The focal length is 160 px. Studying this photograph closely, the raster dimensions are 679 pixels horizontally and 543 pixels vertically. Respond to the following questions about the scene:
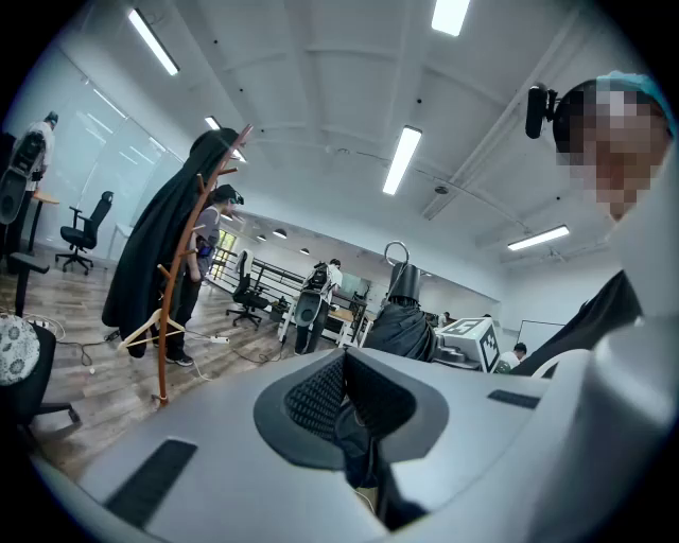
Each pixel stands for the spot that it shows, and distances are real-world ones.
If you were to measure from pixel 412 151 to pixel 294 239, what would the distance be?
425.5cm

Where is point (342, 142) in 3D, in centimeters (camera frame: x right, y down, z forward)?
(1.9, -250.0, 263.7)

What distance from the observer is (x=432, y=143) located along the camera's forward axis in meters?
1.88

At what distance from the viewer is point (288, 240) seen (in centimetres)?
507.2

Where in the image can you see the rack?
[161,317]

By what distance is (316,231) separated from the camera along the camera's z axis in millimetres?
3772

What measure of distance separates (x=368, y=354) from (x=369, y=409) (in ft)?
0.11

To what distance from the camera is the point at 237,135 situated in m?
0.57

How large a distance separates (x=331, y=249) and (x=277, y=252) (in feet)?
6.06

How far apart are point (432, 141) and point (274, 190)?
12.375 feet

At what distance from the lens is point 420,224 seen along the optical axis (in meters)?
3.60

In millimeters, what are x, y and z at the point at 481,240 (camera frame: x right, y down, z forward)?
(3771, -815, 3469)

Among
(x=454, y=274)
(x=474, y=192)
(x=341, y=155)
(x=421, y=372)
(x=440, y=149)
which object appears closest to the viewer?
(x=421, y=372)

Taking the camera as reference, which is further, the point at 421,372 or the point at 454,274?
the point at 454,274

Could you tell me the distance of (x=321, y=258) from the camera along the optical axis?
4951 millimetres

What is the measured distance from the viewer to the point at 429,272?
358.8 cm

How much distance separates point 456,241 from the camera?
3.54 meters

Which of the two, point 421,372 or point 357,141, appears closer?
point 421,372
